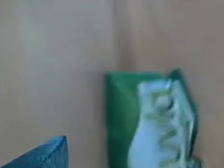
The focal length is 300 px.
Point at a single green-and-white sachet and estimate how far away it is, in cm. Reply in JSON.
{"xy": [151, 133], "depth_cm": 11.5}
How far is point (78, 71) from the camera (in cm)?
11.9
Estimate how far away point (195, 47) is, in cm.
11.7
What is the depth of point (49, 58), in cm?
11.9
